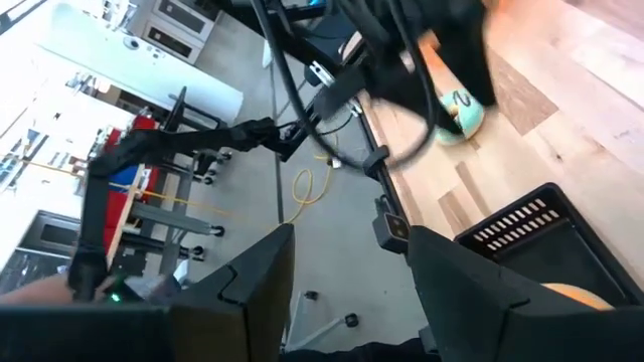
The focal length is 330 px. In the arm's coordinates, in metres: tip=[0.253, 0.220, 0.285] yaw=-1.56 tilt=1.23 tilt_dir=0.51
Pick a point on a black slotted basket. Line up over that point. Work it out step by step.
Black slotted basket: pixel (535, 237)
Going straight down, the gripper lands at: (641, 339)
Error right in the image ≈ -0.041 m
Error up in the image ≈ 0.100 m
Image right, in the arm's axes = (cos(yaw), sin(yaw)) = (cos(-1.56), sin(-1.56)) = (0.011, -1.000)
Image up, in the arm's axes = (-sin(yaw), cos(yaw)) = (1.000, 0.011)
Move = error right × image right + error up × image up = -0.041 × (0.011, -1.000) + 0.100 × (1.000, 0.011) = (0.100, 0.042) m
Goal = tip + move = (0.253, 0.220) + (0.100, 0.042) = (0.353, 0.262) m
Distance to move = √(0.100² + 0.042²) = 0.108 m
Lined up before the move (within 0.02 m)? 0.108 ≥ 0.02, so no
